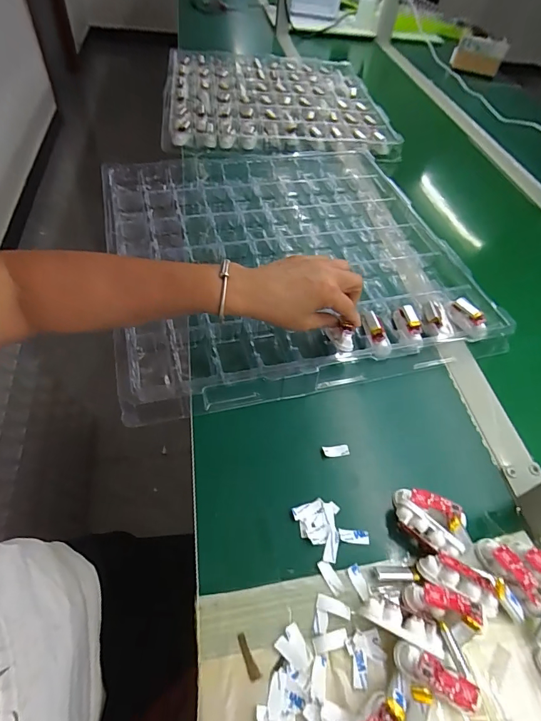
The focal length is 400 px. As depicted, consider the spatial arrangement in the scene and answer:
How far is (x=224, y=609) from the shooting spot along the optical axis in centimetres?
30.6

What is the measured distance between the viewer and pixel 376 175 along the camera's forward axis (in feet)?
2.260

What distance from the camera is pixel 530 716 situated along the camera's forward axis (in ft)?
0.929

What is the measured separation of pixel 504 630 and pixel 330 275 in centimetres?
33.6

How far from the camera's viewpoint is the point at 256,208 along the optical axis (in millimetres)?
610

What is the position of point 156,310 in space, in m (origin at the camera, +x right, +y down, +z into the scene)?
(-0.108, -0.048, 0.377)

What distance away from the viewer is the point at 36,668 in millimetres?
318

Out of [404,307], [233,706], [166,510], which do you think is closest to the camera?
[233,706]

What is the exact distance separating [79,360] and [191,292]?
0.957 meters

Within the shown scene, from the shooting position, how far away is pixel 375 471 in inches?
15.63

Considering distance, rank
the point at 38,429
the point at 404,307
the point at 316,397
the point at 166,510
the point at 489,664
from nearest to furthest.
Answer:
the point at 489,664 → the point at 316,397 → the point at 404,307 → the point at 38,429 → the point at 166,510

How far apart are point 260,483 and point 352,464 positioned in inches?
3.71

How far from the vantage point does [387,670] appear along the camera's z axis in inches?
11.38

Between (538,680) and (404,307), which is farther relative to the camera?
(404,307)

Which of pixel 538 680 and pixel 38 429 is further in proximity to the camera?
pixel 38 429

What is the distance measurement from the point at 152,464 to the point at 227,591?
2.873 ft

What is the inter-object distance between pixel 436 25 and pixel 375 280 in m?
1.532

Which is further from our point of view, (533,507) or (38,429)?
(38,429)

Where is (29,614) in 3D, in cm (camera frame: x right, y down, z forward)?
(-20.7, 21.9, 34.2)

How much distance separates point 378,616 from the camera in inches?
11.55

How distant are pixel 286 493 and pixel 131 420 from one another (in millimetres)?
165

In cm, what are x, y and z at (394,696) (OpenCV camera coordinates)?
(8.3, 22.4, 26.5)

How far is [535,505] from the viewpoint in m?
0.358
